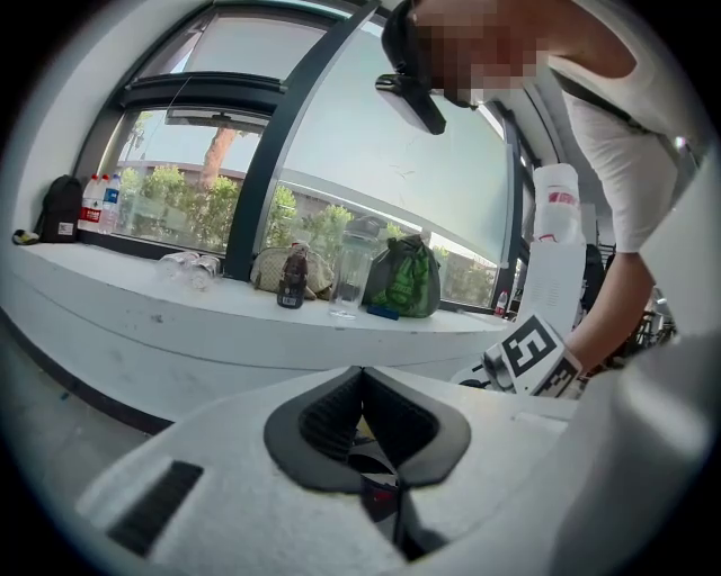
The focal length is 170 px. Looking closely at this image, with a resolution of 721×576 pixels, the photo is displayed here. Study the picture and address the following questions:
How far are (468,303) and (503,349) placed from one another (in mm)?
1075

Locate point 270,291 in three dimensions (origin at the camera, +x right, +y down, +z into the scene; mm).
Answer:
(-235, 18, 421)

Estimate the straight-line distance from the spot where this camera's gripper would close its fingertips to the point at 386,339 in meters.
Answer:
0.26

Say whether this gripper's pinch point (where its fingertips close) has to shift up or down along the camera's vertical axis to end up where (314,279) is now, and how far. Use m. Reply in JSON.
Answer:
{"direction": "up", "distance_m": 0.070}

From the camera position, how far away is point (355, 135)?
1.872ft

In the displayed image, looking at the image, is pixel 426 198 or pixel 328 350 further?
pixel 426 198

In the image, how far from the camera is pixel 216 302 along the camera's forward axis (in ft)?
0.82

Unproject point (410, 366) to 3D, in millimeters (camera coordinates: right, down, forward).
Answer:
(132, 210, 404)

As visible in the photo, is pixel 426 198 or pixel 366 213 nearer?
pixel 366 213

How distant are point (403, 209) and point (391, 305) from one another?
0.48 m

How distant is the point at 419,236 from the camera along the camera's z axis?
558mm

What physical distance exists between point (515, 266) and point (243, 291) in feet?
5.56

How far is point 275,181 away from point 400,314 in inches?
23.29

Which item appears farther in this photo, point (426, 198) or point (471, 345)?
point (426, 198)

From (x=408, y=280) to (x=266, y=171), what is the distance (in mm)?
534

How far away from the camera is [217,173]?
435 millimetres

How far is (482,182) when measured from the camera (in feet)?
3.01

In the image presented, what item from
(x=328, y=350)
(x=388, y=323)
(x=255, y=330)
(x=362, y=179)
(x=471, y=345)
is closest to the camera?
(x=255, y=330)

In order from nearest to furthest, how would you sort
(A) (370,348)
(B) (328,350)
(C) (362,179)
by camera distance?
(B) (328,350)
(A) (370,348)
(C) (362,179)

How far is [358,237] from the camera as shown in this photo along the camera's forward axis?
0.34 metres

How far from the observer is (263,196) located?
41.1cm

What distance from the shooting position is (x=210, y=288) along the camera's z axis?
0.983ft

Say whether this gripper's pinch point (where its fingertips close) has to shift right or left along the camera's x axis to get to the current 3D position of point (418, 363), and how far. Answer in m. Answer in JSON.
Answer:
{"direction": "right", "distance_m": 0.150}

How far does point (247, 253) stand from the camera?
16.73 inches

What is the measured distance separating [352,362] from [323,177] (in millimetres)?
629

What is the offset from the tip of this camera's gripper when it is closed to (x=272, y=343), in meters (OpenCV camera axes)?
(-0.156, 0.046, 0.151)

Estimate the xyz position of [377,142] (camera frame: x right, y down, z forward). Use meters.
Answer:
(0.081, -0.629, 0.610)
